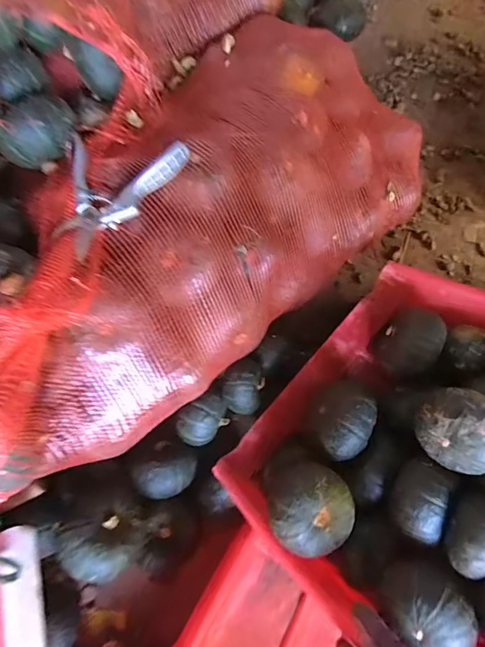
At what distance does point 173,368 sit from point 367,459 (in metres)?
0.269

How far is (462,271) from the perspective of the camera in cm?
72.9

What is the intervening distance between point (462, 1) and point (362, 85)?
50.9cm

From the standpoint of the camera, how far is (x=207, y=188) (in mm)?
484

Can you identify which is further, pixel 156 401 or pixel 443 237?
pixel 443 237

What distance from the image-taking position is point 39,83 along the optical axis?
1.668ft

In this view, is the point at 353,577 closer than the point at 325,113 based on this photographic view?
Yes

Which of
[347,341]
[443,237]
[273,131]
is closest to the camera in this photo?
[273,131]

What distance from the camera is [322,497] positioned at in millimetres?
461

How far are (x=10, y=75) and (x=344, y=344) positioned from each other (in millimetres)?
555

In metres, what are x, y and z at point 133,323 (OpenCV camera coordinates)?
(-0.128, 0.000, 0.473)

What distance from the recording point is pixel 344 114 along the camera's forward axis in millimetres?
599

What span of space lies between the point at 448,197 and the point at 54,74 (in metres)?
0.695

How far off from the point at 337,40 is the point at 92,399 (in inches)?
25.14

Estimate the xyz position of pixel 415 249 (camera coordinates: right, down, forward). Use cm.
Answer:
(31.9, -13.7, 73.9)

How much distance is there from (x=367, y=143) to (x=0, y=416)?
0.588m

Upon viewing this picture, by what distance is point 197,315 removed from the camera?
0.497 metres

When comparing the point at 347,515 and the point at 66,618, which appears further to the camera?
the point at 66,618

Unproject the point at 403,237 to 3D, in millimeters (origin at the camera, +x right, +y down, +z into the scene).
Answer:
(297, -159, 742)

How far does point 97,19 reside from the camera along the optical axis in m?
0.468

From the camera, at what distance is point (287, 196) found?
538 mm

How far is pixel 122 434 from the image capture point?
505 millimetres

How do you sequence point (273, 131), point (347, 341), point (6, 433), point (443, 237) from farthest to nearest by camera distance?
point (443, 237), point (347, 341), point (273, 131), point (6, 433)
